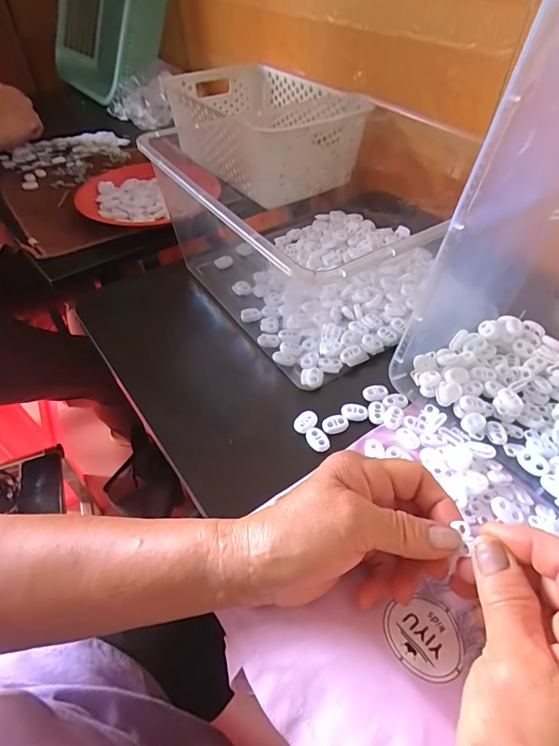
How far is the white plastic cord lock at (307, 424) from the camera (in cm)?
35.6
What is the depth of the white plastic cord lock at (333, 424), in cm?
35.3
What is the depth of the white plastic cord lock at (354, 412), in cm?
36.3
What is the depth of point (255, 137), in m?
0.627
